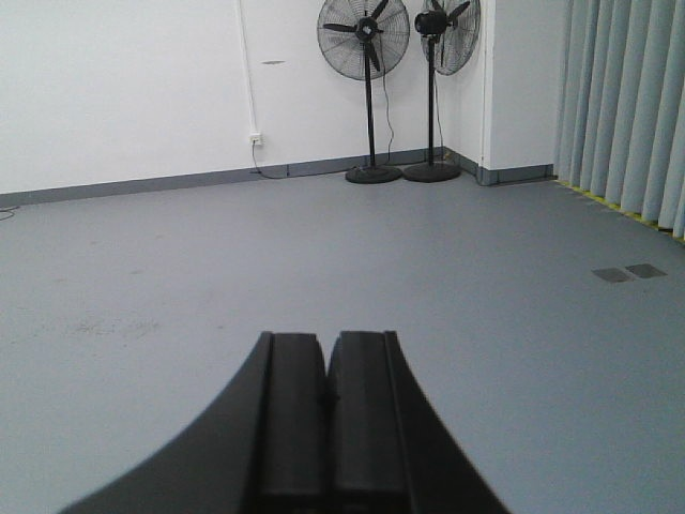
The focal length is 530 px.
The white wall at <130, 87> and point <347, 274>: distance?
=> ~216 cm
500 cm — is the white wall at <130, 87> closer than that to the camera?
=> yep
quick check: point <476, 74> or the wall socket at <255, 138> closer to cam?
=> Closer: point <476, 74>
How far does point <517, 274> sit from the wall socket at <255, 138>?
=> roughly 213 cm
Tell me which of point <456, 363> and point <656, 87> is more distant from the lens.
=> The more distant is point <656, 87>.
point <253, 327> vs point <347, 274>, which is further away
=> Point <347, 274> is further.
